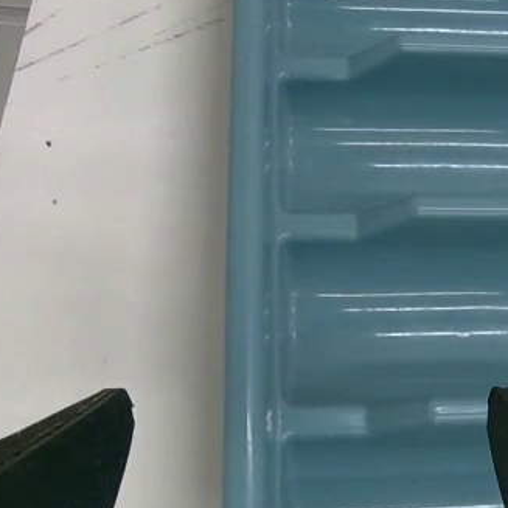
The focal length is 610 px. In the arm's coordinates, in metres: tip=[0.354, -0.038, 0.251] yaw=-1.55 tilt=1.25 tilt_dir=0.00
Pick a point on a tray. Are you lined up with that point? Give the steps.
Tray: at (420, 257)
Where the gripper would land if lowered vertically: (292, 496)
Error right in the image: about 0.077 m
Error up in the image: about 0.141 m
Image right, in the arm's axes = (cos(yaw), sin(yaw)) = (cos(-1.55), sin(-1.55)) = (0.021, -1.000)
Image up, in the arm's axes = (-sin(yaw), cos(yaw)) = (1.000, 0.021)
Move = error right * image right + error up * image up = 0.077 * (0.021, -1.000) + 0.141 * (1.000, 0.021) = (0.143, -0.074) m
New position = tip + move = (0.354, -0.038) + (0.143, -0.074) = (0.497, -0.112) m
Length of the move = sqrt(0.143^2 + (-0.074)^2) = 0.161 m
Lined up (within 0.02 m)? 0.161 >= 0.02, so no
